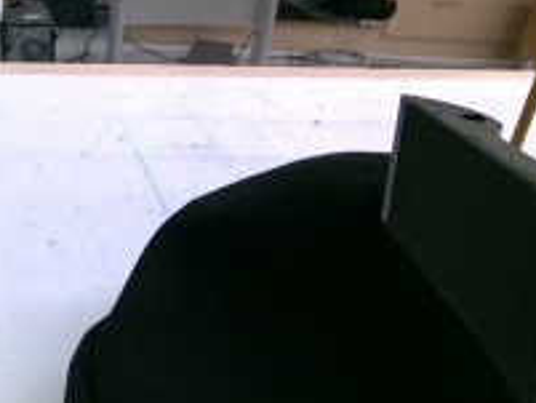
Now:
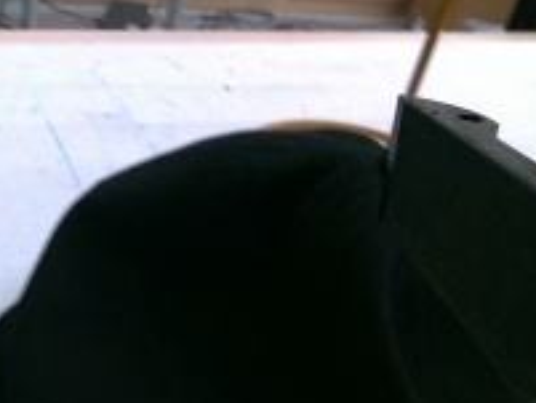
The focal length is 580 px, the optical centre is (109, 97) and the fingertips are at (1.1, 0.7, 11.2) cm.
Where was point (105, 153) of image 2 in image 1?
[192, 182]
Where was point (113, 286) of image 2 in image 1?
[206, 304]
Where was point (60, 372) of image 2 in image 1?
[152, 387]
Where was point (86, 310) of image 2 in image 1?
[179, 327]
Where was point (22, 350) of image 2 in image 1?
[112, 363]
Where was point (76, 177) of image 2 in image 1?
[163, 204]
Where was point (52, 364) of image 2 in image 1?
[144, 378]
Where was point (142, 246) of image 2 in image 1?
[236, 265]
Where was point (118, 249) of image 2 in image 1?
[211, 267]
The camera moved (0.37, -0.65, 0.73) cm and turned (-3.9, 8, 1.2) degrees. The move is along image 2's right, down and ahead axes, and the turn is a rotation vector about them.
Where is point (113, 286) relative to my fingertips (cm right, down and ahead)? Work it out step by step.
Same point in image 1: (206, 304)
Lens distortion: small
Corrected for the turn = (206, 304) rotated by (3.9, -8, -1.2) degrees = (127, 257)
Disparity in y = 257 - 286 = -29 px
Pixels from centre = 257 - 97 = 160 px
Depth = (focal length * move down - pixels from centre * move ahead) / disparity = (580 * (-0.65) - 160 * 0.73) / (-29) = (-377 - 116.8) / (-29) = -493.8 / (-29) = 17.0 cm
Right of the camera = (x - centre x) * depth / focal length = (113 - 109) * 17.0 / 580 = 0.1 cm
Down from the camera = (y - centre y) * depth / focal length = (286 - 97) * 17.0 / 580 = 5.5 cm
From the fingertips = (right, down, depth) - fingertips = (0.1, 5.5, 17.0) - (1.1, 0.7, 11.2) = (-1.0, 4.8, 5.8) cm
Between the fingers? no
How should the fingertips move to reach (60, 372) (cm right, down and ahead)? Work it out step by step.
Same point in image 1: (152, 387)
Lens distortion: small
Corrected for the turn = (152, 387) rotated by (3.9, -8, -1.2) degrees = (76, 339)
Disparity in y = 339 - 372 = -33 px
Pixels from centre = 339 - 97 = 242 px
Depth = (focal length * move down - pixels from centre * move ahead) / disparity = (580 * (-0.65) - 242 * 0.73) / (-33) = (-377 - 176.66) / (-33) = -553.66 / (-33) = 16.8 cm
Right of the camera = (x - centre x) * depth / focal length = (60 - 109) * 16.8 / 580 = -1.4 cm
Down from the camera = (y - centre y) * depth / focal length = (372 - 97) * 16.8 / 580 = 8.0 cm
From the fingertips = (right, down, depth) - fingertips = (-1.4, 8.0, 16.8) - (1.1, 0.7, 11.2) = (-2.5, 7.3, 5.6) cm
Between the fingers? no
